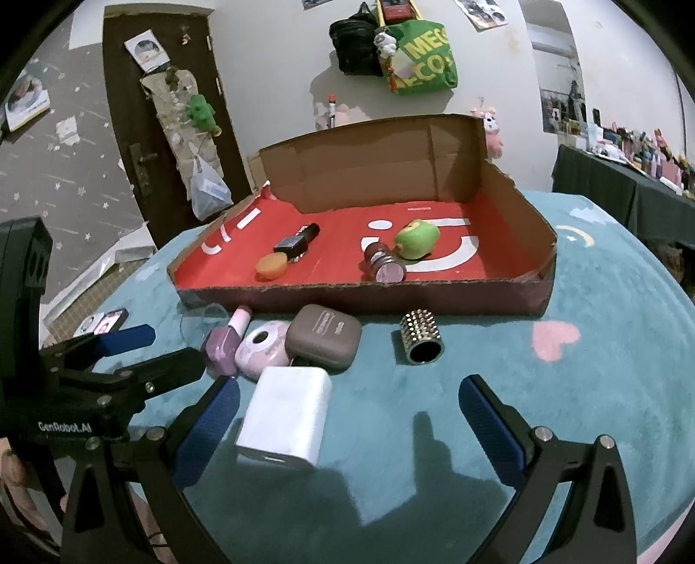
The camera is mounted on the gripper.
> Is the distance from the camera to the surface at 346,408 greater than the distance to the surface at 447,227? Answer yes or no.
No
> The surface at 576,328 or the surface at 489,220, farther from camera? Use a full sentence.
Out of the surface at 576,328 and the surface at 489,220, the one further from the camera is the surface at 489,220.
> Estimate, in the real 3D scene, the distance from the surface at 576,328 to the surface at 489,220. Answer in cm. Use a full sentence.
As the crow flies, the surface at 576,328 to the surface at 489,220 is 17.4 cm.
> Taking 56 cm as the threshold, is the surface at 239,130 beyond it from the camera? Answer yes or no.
Yes
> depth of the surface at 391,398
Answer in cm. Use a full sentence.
The camera is separated from the surface at 391,398 by 15.4 cm.
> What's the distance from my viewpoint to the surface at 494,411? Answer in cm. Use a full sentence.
From where the picture was taken, the surface at 494,411 is about 7.7 cm away.
